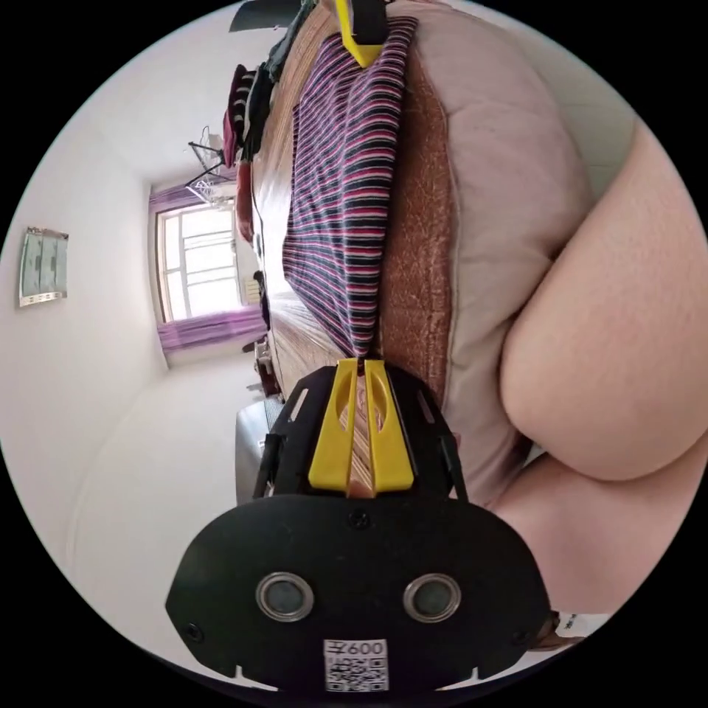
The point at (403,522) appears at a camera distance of 2 in.
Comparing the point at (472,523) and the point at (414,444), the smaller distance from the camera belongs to the point at (472,523).
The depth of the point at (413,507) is 2 in.
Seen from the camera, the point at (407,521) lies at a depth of 2 in.
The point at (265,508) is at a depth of 2 in.
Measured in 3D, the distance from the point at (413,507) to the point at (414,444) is 1 in.
